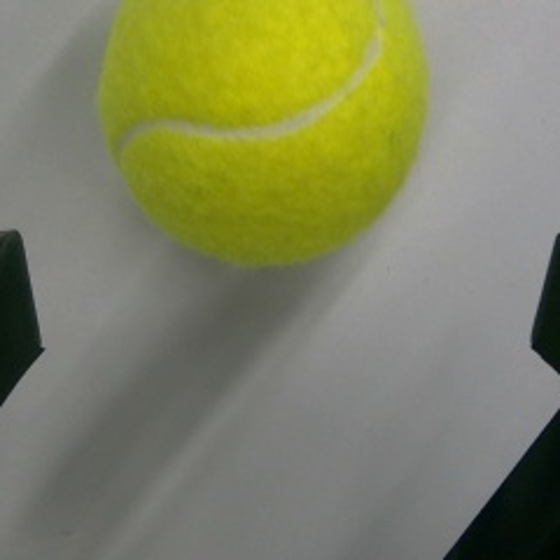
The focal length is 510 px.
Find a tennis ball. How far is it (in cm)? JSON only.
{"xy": [262, 99], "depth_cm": 7.7}
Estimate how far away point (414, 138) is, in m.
0.096
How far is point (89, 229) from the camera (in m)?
0.137
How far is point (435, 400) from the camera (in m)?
0.164
